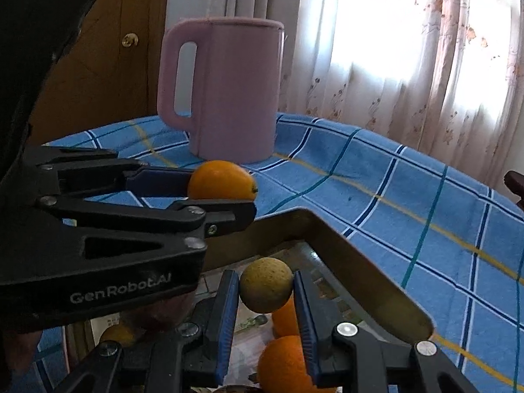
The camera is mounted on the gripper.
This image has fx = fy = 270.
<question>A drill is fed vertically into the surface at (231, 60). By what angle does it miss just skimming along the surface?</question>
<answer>~0°</answer>
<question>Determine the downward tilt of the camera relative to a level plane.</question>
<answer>~32°</answer>
